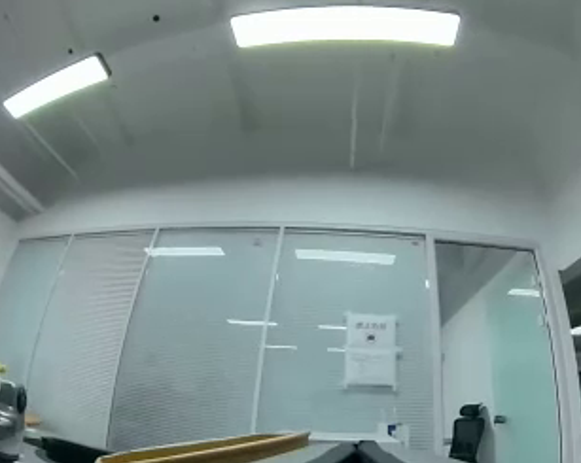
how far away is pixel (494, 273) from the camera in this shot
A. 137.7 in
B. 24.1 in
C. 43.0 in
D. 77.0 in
D.
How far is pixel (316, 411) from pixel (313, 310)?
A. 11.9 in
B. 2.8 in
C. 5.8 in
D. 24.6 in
D.
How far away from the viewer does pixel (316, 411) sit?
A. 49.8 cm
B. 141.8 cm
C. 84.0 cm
B.
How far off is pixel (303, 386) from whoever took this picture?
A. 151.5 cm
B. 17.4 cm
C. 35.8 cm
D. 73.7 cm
A.
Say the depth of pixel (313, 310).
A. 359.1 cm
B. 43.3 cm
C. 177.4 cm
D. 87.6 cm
C.
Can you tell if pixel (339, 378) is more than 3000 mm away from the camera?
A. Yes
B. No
B.
